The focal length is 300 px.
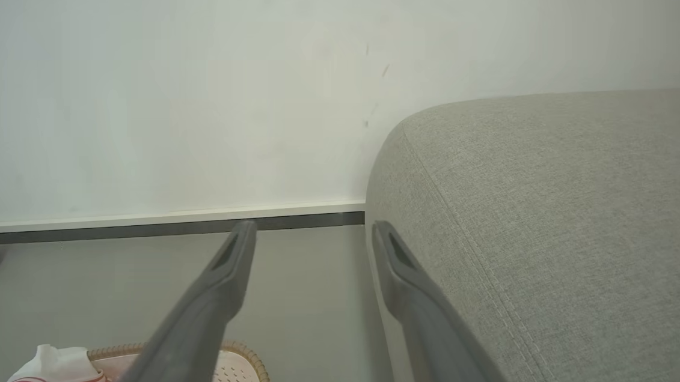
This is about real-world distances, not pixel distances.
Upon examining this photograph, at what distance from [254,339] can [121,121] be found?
46.4cm

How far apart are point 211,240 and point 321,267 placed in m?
0.272

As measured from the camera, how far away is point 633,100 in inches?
13.54

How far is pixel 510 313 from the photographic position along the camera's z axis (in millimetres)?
171

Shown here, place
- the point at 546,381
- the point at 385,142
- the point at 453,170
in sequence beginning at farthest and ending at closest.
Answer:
1. the point at 385,142
2. the point at 453,170
3. the point at 546,381

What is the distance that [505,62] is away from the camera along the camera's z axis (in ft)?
1.675

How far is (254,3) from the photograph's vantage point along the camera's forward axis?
1.460 ft

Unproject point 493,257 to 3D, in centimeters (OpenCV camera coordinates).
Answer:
(10.4, 4.5, 19.9)

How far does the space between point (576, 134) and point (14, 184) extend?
38.15 inches

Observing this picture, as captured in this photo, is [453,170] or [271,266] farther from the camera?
[271,266]

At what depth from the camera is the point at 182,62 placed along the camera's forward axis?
1.570 feet

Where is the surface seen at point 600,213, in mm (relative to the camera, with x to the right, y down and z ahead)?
(173, 15, 196)

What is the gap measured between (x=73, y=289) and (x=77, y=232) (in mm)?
165

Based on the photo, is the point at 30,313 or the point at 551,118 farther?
the point at 30,313

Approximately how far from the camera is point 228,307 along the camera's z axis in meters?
0.082

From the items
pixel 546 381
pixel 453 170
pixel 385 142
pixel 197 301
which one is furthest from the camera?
pixel 385 142

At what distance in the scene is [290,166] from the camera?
0.592m

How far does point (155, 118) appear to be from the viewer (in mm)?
523

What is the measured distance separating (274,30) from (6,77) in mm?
476

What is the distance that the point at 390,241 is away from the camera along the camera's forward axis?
0.313 feet

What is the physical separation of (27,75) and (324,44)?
510 millimetres

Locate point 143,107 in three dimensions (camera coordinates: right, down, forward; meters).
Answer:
(-0.349, -0.149, 0.511)

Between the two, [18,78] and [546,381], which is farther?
[18,78]
